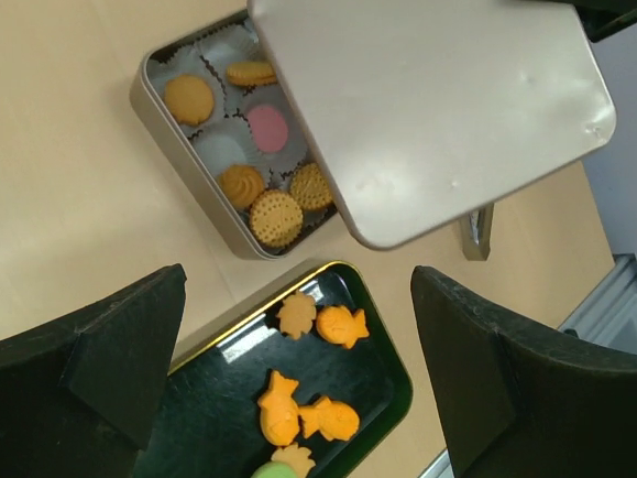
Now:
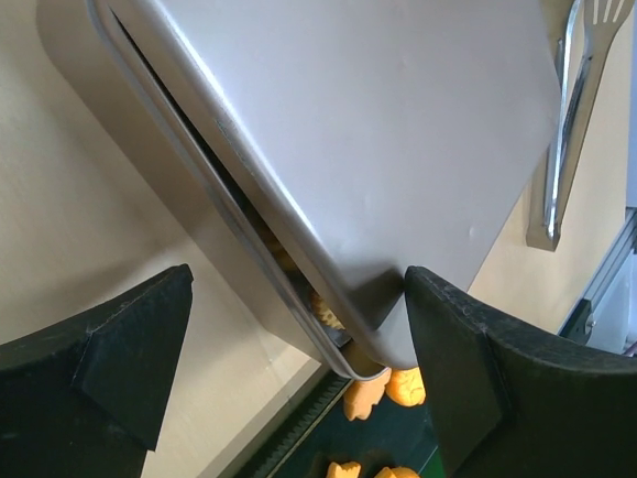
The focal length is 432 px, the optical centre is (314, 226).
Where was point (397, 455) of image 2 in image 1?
[339, 395]
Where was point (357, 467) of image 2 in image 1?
[294, 381]
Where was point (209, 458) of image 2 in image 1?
[185, 332]
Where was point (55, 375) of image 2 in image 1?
on the gripper
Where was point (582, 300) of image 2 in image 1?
[568, 329]
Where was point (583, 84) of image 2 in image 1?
hidden
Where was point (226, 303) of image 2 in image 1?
[198, 239]
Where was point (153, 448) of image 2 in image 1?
on the gripper
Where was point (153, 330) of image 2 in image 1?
on the gripper
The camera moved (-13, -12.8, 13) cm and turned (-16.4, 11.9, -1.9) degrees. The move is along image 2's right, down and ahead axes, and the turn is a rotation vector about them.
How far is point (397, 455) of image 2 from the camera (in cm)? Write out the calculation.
In image 1: (339, 395)
Lens distortion: small
Corrected for the turn = (339, 395) rotated by (16.4, -11.9, 1.9) degrees = (246, 263)
Shift in y = 263 - 455 = -192 px
Pixels from centre = 263 - 226 = 37 px
Depth = (focal length · move down - pixels from centre · move ahead) / shift = (432 · (-12.8) - 37 · 13) / (-192) = (-5529.6 - 481) / (-192) = -6010.6 / (-192) = 31.3 cm
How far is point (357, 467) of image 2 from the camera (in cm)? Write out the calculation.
In image 1: (294, 381)
Lens distortion: small
Corrected for the turn = (294, 381) rotated by (16.4, -11.9, 1.9) degrees = (202, 251)
Shift in y = 251 - 467 = -216 px
Pixels from centre = 251 - 226 = 25 px
Depth = (focal length · move down - pixels from centre · move ahead) / shift = (432 · (-12.8) - 25 · 13) / (-216) = (-5529.6 - 325) / (-216) = -5854.6 / (-216) = 27.1 cm
